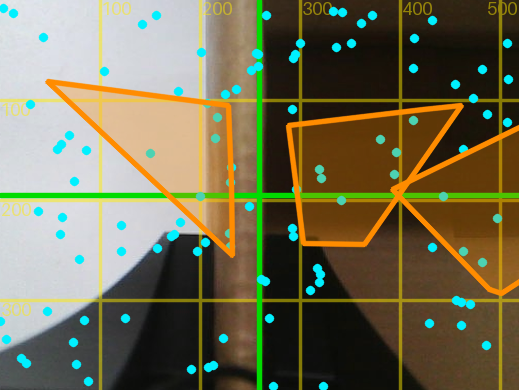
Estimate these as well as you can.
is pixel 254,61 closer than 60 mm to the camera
no
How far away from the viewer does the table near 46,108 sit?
About 361 mm.
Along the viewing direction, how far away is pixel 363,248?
Close to 320 mm.
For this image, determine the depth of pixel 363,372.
I'd say 76 mm.
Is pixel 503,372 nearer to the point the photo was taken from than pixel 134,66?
yes
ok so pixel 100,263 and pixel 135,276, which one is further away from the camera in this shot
Farther: pixel 100,263
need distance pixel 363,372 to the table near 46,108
Close to 343 mm.
